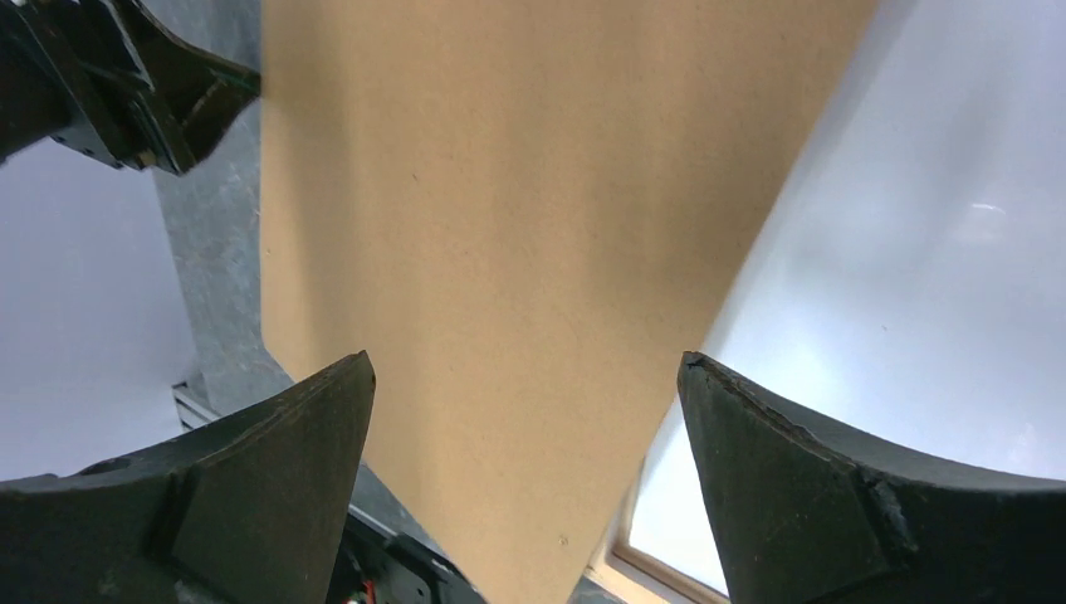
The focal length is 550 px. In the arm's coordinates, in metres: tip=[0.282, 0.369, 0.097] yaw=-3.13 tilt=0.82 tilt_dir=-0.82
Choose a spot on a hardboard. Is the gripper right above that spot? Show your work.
Hardboard: pixel (531, 151)
Spot straight below the gripper: (644, 297)
Offset right in the picture ≈ -0.056 m
Offset up in the picture ≈ 0.052 m
Picture right, in the arm's axes = (cos(yaw), sin(yaw)) = (cos(-3.13), sin(-3.13)) = (-1.000, -0.012)
Picture up, in the arm's axes = (-sin(yaw), cos(yaw)) = (0.012, -1.000)
Move = offset right × picture right + offset up × picture up = -0.056 × (-1.000, -0.012) + 0.052 × (0.012, -1.000) = (0.057, -0.051) m
Target = tip + move = (0.282, 0.369) + (0.057, -0.051) = (0.339, 0.318) m
Distance to move = √(0.057² + (-0.051)²) = 0.076 m
Lined up (within 0.02 m)? 0.076 ≥ 0.02, so no
